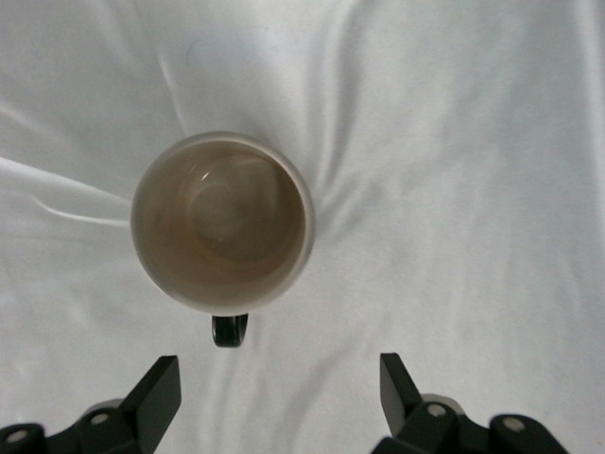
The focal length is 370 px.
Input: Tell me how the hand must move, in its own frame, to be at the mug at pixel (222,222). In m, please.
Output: left by 0.05m, then up by 0.05m, then forward by 0.11m
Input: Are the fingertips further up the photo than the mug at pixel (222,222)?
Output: no
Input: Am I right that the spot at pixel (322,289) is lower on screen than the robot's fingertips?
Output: no
